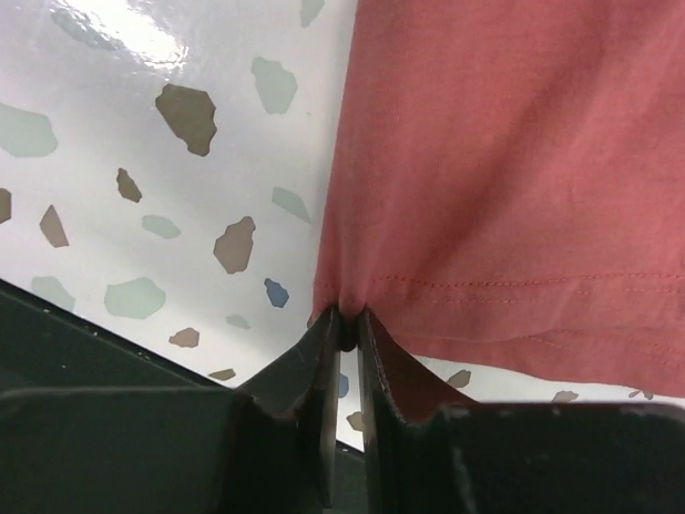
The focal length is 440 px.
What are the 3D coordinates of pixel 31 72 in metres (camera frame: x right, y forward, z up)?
(-0.080, 0.114, 0.047)

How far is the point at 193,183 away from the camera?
12.9cm

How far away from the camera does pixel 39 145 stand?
122 millimetres

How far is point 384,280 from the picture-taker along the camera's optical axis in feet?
0.474

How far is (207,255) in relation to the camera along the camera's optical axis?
0.140 metres

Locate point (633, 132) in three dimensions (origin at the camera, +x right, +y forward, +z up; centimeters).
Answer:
(8.6, 12.7, 3.7)

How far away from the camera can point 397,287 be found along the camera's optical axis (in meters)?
0.146

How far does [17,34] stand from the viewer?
11.0 centimetres

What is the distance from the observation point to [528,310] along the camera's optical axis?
0.490 feet

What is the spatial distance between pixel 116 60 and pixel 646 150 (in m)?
0.152

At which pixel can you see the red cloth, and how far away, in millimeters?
(520, 137), 124 millimeters

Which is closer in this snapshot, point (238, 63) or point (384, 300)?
point (238, 63)

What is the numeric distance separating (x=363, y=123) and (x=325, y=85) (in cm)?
1.4

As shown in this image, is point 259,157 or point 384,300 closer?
point 259,157

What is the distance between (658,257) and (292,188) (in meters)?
0.127

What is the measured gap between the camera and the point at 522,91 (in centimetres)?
12.0
